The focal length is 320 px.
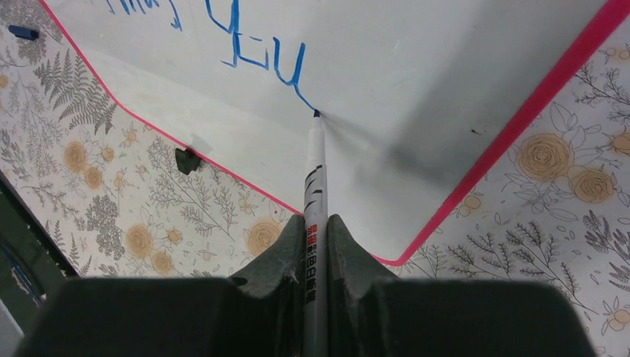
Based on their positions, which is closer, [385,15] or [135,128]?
[385,15]

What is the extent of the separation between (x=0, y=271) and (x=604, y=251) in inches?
28.34

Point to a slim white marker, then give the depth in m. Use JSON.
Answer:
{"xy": [313, 171], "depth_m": 0.144}

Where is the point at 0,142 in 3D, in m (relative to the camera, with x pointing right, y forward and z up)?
(-0.458, 0.459, 0.057)

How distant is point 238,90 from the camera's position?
0.200 metres

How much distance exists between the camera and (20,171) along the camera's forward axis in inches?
17.63

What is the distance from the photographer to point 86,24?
0.815ft

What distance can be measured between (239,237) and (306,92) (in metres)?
0.226

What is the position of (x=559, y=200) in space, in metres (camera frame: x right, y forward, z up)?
(0.197, 0.259, -0.015)

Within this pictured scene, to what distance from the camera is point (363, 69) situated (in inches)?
5.23

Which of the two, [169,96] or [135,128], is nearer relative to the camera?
[169,96]

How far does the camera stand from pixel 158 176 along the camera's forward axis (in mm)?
377

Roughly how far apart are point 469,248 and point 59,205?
0.504 metres

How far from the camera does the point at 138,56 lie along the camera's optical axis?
0.242 metres

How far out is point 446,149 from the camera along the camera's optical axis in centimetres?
14.0

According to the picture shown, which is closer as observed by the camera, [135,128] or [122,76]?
[122,76]

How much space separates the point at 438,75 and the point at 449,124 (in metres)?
0.022

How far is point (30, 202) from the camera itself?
444 millimetres
